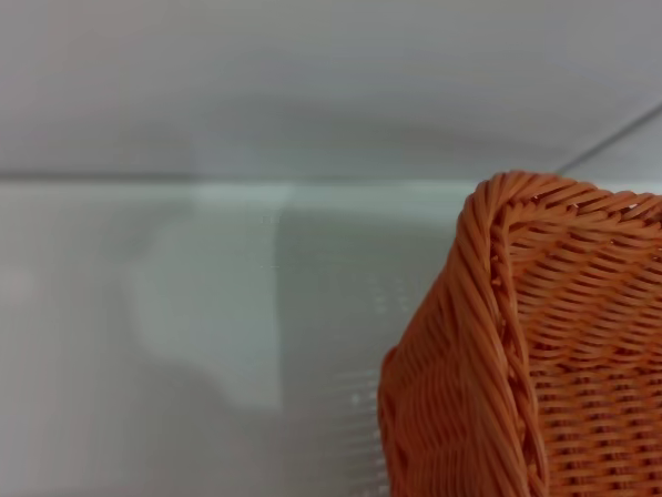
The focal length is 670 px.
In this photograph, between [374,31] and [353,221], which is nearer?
[374,31]

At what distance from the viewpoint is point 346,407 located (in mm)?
302

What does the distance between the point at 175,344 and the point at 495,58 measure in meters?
0.171

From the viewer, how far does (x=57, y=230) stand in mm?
281

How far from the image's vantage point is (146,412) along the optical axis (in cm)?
27.1

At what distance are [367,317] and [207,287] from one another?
0.254 ft

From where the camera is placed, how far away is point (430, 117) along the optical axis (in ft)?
0.984

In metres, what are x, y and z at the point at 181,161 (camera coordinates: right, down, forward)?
(-0.066, -0.038, 0.297)

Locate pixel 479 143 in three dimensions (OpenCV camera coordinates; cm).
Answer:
(7.4, -5.2, 33.7)

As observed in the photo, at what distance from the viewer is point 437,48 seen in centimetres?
24.6

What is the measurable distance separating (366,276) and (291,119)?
8.8 centimetres

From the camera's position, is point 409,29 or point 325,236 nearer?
point 409,29

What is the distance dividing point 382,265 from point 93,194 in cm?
13.7

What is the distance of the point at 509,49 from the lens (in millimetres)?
255

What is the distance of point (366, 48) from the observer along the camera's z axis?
238 mm

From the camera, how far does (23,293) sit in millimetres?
270
